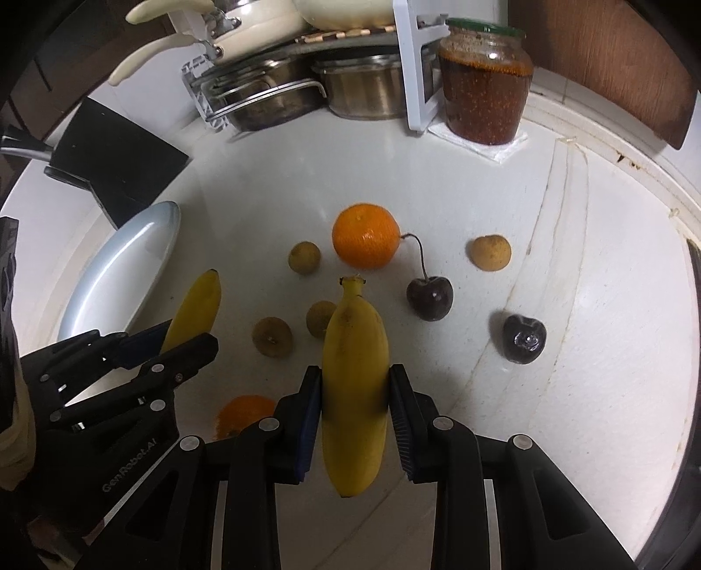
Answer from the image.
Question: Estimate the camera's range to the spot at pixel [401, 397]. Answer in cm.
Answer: 9.3 centimetres

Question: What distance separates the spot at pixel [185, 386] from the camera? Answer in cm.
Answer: 17.5 centimetres

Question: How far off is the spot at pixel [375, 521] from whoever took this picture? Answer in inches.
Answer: 4.6 inches

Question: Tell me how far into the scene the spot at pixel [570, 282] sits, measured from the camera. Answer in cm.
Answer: 15.7 centimetres

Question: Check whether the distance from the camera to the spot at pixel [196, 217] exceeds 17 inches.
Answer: no

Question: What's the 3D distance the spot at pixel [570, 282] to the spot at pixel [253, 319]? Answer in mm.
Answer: 244 millimetres

